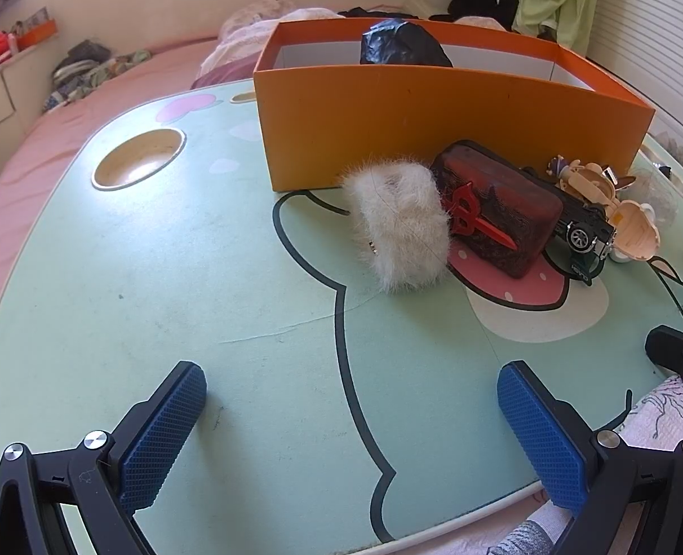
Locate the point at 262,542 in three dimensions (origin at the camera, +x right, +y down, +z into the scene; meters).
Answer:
(-0.025, 0.084, 0.086)

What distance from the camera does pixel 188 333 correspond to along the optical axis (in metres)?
0.137

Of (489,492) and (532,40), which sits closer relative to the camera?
(489,492)

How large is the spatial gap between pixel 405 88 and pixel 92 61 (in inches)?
59.06

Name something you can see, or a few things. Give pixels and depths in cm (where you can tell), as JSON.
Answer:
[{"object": "pink bed", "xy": [43, 153]}, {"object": "dark red case", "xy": [505, 215], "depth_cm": 13.1}, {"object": "orange box", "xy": [438, 130], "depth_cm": 16.2}, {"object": "white fluffy band", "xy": [401, 229]}, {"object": "black bag", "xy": [404, 43], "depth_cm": 15.6}, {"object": "green counter", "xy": [173, 311], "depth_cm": 14.4}]

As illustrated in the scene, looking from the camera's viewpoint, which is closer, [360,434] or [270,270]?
[360,434]

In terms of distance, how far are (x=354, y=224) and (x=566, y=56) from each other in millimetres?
251

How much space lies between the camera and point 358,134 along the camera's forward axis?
0.164 m

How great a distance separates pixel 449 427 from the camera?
0.360ft

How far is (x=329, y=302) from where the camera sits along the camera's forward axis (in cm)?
14.5

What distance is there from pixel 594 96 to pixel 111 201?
0.305 metres

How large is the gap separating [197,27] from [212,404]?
1.431m

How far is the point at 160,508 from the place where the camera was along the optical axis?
9.1 cm

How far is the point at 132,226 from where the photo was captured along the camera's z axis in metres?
0.179

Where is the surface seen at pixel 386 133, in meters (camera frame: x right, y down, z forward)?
(0.022, -0.072, 0.163)

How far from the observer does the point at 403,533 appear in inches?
3.44

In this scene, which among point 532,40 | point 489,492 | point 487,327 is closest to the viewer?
point 489,492

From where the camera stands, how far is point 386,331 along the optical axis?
135 mm
